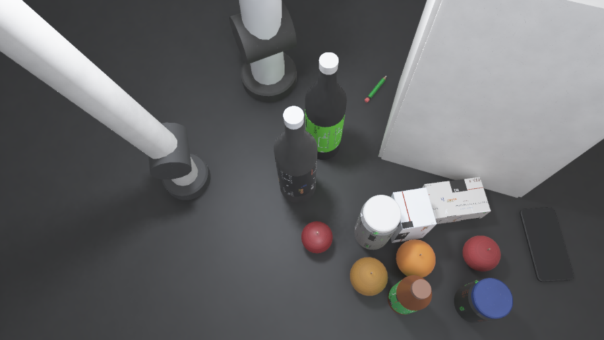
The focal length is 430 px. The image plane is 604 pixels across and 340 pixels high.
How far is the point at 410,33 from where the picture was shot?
1071 millimetres

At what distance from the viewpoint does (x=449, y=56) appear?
1.950 feet

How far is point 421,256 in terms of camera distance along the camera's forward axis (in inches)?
31.31

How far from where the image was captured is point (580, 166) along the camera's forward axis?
36.63 inches

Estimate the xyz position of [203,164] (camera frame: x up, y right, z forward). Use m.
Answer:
(0.011, -0.206, 0.905)

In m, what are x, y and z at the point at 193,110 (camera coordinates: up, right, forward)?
(0.135, -0.250, 0.995)

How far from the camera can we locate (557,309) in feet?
2.691

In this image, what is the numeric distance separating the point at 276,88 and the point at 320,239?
362mm

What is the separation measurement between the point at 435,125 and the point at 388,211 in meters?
0.172

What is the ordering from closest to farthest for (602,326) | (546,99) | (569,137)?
(546,99), (569,137), (602,326)

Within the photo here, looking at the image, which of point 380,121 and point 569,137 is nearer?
point 569,137

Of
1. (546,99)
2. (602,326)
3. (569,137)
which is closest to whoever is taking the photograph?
(546,99)

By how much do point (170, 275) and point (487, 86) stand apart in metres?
0.661

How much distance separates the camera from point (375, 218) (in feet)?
2.444

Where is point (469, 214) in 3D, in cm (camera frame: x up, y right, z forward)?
(-8.8, 32.8, 85.0)

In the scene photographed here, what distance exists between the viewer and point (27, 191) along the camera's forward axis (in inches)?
36.40

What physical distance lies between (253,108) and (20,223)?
1.779ft

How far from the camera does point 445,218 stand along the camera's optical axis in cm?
85.0

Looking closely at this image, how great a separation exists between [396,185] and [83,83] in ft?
2.037

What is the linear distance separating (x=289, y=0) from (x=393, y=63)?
319mm

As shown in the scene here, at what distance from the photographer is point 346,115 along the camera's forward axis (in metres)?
0.986

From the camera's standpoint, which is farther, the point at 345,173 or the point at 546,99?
the point at 345,173

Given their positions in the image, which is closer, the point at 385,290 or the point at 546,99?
the point at 546,99
